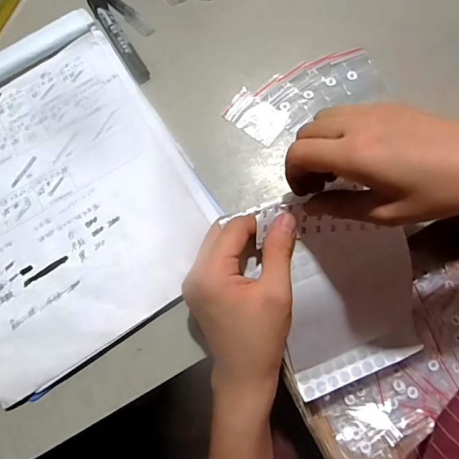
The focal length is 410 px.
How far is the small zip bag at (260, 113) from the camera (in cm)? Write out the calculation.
Endpoints: (231, 102), (281, 133)
True size: about 5.9 cm
Apparent size = sqrt((281 - 231)^2 + (133 - 102)^2) = 59 px
Depth = focal length * true size / apparent size = 410 * 5.9 / 59 = 41.0 cm
